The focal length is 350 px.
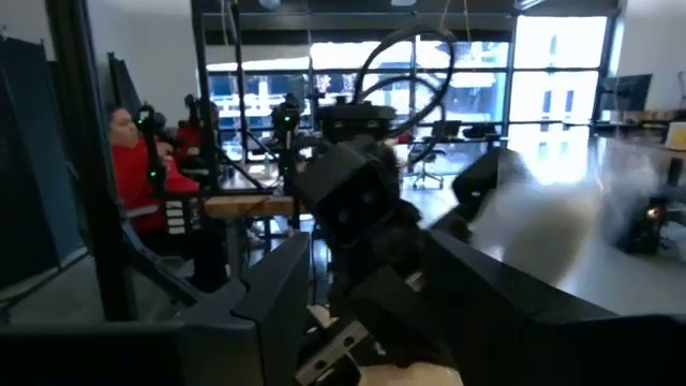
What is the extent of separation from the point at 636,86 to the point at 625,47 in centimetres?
124.9

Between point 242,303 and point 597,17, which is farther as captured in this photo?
point 597,17

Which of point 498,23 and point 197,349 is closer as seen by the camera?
point 197,349

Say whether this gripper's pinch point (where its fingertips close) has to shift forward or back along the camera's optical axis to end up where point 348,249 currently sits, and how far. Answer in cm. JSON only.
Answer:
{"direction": "forward", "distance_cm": 8.6}

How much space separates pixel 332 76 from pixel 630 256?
10.982 ft

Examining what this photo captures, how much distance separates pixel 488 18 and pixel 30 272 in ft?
16.608

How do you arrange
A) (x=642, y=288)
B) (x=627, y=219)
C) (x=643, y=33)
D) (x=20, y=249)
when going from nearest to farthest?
(x=642, y=288) → (x=20, y=249) → (x=627, y=219) → (x=643, y=33)

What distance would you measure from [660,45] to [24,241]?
6.423 meters

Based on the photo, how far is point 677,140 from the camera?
2680 millimetres

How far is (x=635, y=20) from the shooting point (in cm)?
398.7

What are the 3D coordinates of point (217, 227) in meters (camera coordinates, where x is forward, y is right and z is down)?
(1.604, -0.571, 0.176)

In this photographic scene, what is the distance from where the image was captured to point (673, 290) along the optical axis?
2211 millimetres

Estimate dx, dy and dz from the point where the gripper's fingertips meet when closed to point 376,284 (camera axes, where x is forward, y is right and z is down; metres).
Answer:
(0.058, 0.007, 0.027)

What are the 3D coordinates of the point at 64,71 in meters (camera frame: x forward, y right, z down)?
(0.434, -0.348, -0.149)

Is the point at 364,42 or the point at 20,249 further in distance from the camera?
the point at 364,42

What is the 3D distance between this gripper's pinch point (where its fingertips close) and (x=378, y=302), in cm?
6.3

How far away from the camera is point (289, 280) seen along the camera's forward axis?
77 mm

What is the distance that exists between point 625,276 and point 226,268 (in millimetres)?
2641

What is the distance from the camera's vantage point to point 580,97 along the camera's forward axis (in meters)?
4.323

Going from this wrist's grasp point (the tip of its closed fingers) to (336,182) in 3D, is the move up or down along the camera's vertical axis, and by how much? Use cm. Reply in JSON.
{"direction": "up", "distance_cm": 2.2}

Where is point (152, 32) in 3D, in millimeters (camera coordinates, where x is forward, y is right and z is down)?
(3216, -1754, -1462)

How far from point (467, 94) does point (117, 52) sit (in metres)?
3.882

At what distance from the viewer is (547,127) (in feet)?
14.524

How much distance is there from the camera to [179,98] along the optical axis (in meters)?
3.344

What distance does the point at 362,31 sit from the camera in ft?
13.288

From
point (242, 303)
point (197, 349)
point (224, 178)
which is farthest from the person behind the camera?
point (224, 178)

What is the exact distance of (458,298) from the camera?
83 mm
